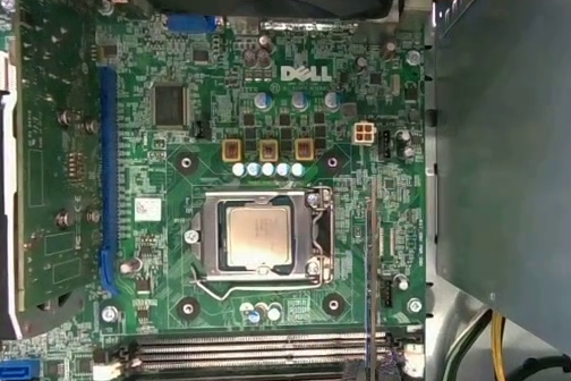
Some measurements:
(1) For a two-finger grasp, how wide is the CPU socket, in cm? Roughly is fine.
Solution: 5cm.
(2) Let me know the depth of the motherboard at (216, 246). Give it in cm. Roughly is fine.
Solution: 23cm.
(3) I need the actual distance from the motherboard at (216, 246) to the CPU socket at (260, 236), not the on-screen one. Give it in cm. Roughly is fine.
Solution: 2cm.
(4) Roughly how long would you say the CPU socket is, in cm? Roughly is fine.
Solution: 7cm.
